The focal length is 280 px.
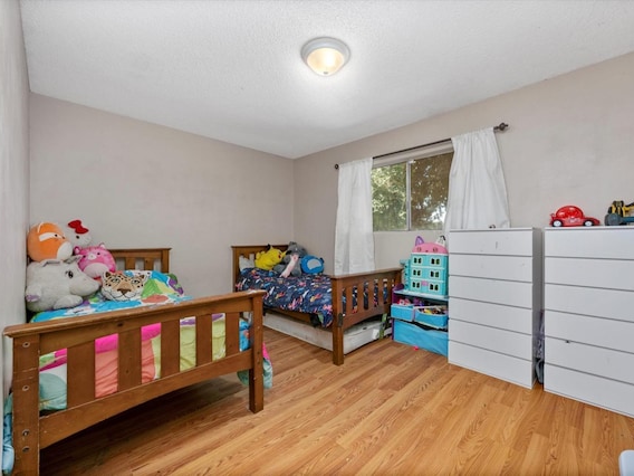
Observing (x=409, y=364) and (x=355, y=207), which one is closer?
(x=409, y=364)

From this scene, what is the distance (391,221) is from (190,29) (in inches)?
97.3

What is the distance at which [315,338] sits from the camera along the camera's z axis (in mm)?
2658

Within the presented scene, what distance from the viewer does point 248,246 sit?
3.75 metres

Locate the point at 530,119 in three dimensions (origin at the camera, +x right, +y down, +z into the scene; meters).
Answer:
(1.73, -0.96, 2.22)

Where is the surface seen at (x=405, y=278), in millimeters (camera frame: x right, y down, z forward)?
(910, 414, 2837)

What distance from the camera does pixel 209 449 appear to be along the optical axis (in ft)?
4.51

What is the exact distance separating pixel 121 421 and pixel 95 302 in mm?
983

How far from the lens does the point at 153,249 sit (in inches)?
116

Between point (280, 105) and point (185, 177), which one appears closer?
point (280, 105)

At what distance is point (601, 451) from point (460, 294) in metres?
1.12

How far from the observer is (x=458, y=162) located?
2.57m

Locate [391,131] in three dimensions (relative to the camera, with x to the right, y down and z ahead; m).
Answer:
(0.85, -1.20, 3.15)

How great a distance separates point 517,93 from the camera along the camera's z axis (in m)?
2.29

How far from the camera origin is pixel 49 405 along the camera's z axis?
1120mm

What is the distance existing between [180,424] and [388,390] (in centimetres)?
126

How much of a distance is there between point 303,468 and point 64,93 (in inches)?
128

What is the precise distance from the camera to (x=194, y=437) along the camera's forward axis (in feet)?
4.81

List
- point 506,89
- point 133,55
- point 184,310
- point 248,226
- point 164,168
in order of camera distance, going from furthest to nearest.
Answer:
1. point 248,226
2. point 164,168
3. point 506,89
4. point 133,55
5. point 184,310

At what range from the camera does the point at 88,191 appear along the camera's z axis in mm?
2648

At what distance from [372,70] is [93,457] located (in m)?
2.75

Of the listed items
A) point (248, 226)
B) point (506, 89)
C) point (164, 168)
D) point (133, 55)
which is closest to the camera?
point (133, 55)

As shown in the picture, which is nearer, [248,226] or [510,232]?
[510,232]
